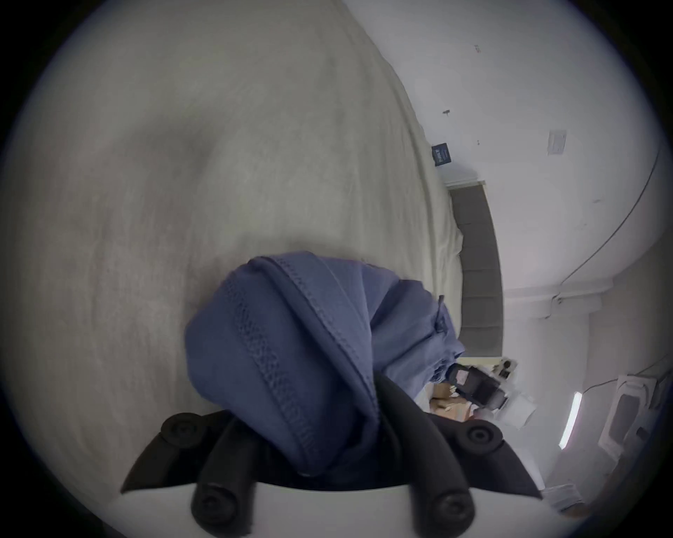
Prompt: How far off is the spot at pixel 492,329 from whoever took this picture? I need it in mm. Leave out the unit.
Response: 819

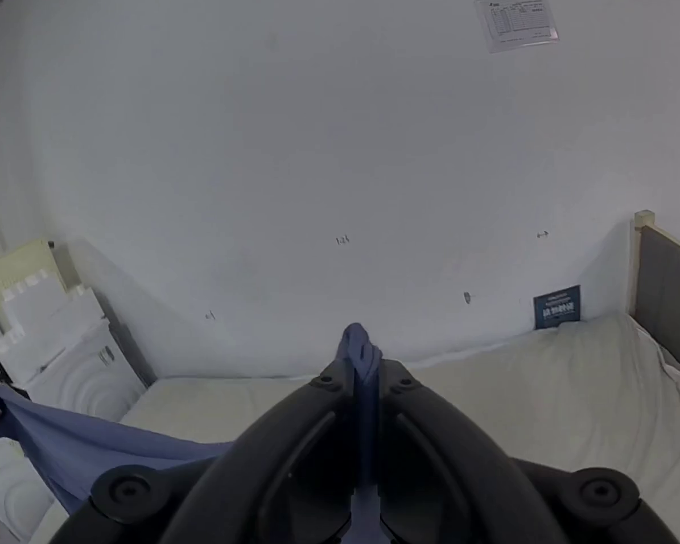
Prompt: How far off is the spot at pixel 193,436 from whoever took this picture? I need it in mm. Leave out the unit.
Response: 996

